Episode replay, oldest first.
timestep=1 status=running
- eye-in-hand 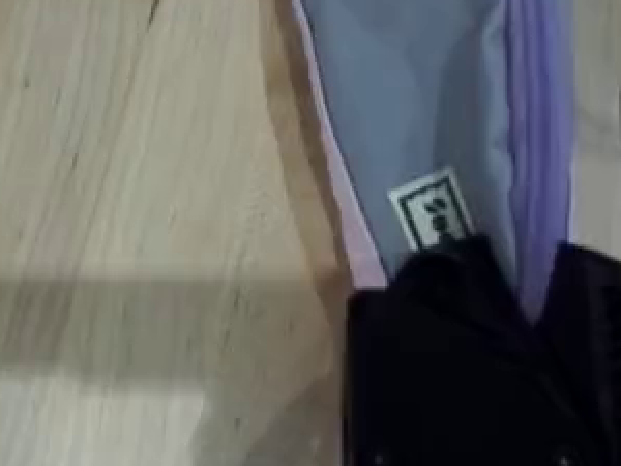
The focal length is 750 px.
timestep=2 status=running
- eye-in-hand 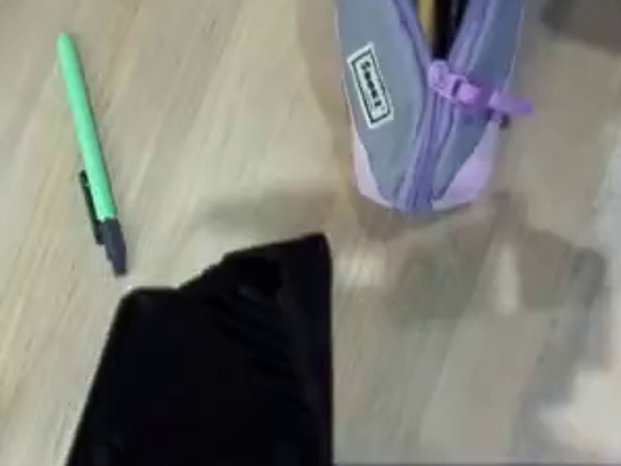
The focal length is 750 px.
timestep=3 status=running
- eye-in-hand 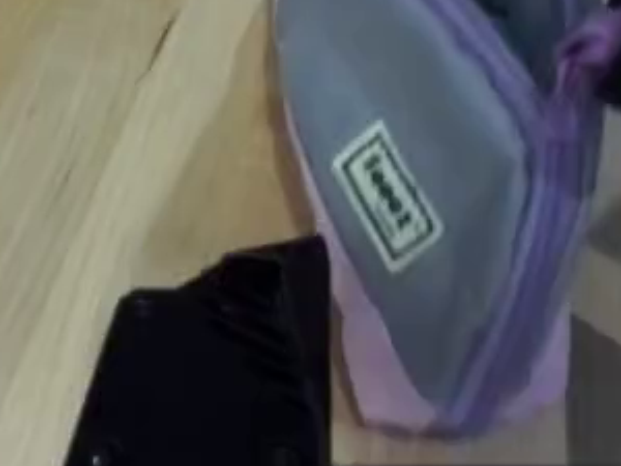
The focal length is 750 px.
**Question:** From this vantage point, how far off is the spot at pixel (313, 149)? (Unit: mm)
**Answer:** 238

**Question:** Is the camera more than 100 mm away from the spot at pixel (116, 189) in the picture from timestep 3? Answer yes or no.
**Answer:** Yes

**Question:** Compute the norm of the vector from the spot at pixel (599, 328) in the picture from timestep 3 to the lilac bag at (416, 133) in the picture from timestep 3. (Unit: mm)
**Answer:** 112

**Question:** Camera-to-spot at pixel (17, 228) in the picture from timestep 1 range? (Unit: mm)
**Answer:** 246

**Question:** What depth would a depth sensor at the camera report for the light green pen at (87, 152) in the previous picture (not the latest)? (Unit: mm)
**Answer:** 431

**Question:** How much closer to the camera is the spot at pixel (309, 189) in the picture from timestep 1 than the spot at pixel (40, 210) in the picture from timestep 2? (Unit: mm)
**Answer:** 176

